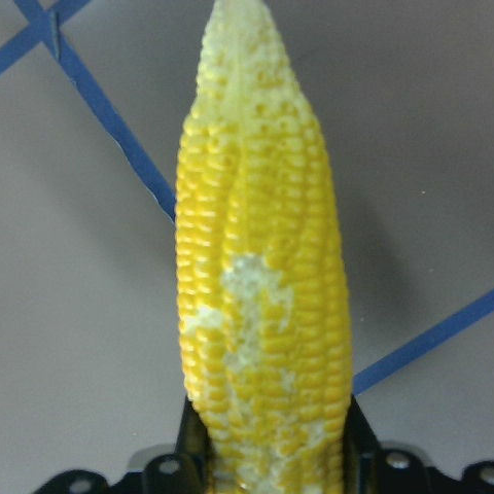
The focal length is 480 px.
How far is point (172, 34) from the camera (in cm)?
23.2
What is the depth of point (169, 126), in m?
0.239
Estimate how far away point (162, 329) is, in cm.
25.6
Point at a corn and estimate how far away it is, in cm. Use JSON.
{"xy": [263, 290], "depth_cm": 11.1}
